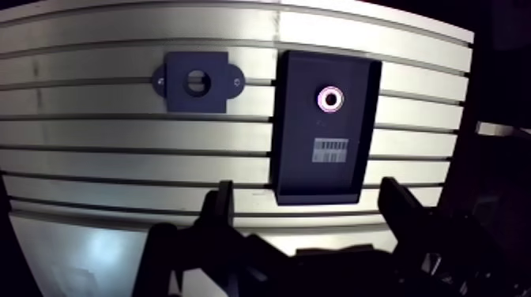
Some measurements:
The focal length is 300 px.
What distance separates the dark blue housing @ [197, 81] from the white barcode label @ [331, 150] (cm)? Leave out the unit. 20.6
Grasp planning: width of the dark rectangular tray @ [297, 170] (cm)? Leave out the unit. 13.8
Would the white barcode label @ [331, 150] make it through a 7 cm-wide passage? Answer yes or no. yes
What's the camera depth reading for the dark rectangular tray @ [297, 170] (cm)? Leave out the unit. 42.8
